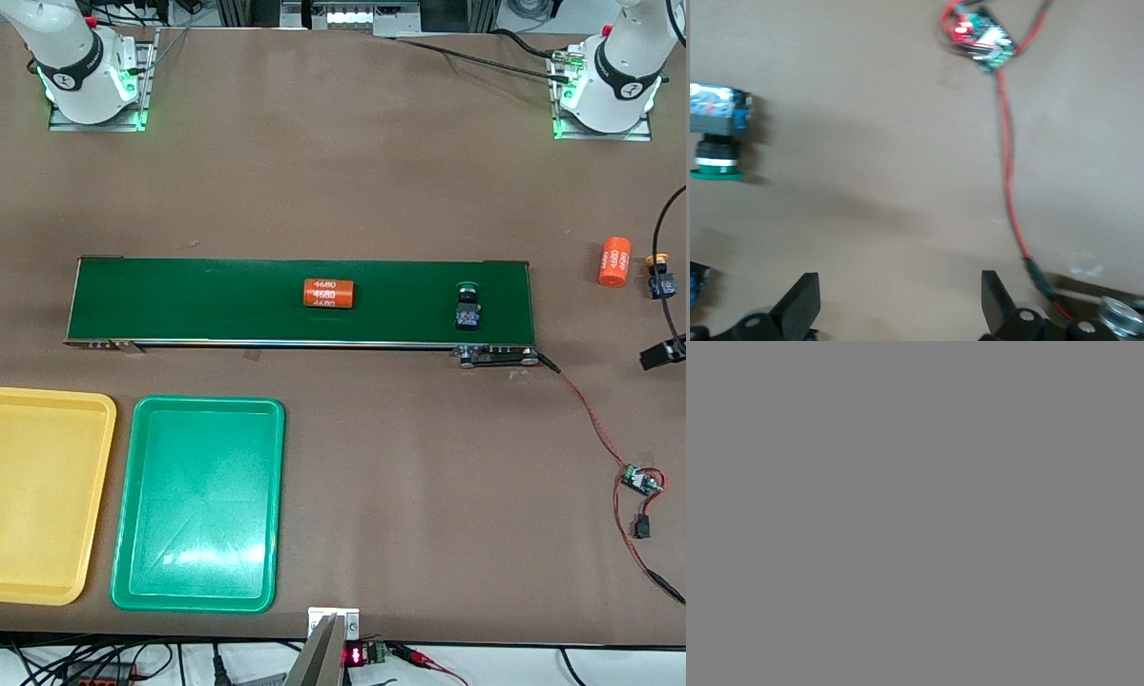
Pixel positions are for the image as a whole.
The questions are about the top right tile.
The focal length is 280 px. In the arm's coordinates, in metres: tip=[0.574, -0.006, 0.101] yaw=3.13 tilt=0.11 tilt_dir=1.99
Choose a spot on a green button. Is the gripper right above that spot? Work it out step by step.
Green button: pixel (717, 135)
Going straight down, the gripper lands at: (903, 216)
Error right in the image ≈ -0.153 m
Error up in the image ≈ 0.084 m
Image right, in the arm's axes = (cos(yaw), sin(yaw)) = (cos(3.13), sin(3.13)) = (-1.000, 0.012)
Image up, in the arm's axes = (-sin(yaw), cos(yaw)) = (-0.012, -1.000)
Move = error right × image right + error up × image up = -0.153 × (-1.000, 0.012) + 0.084 × (-0.012, -1.000) = (0.152, -0.086) m
New position = tip + move = (0.574, -0.006) + (0.152, -0.086) = (0.726, -0.092) m
Length of the move = √(0.152² + (-0.086)²) = 0.175 m
Lined up (within 0.02 m)? 0.175 ≥ 0.02, so no
